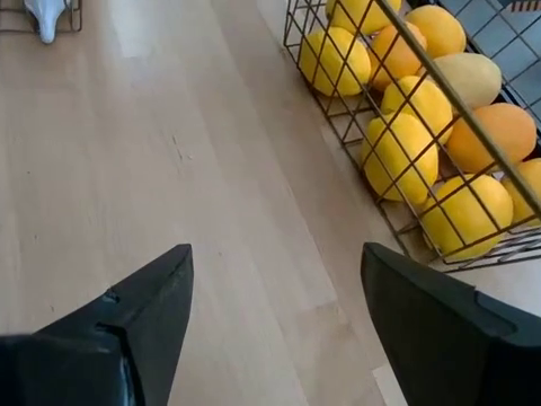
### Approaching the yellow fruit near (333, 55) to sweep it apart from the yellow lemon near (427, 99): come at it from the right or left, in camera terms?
right

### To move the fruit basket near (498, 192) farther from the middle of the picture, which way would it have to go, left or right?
right

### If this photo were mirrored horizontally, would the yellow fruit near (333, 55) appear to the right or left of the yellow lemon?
right

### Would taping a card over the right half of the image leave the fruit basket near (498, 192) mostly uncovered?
no

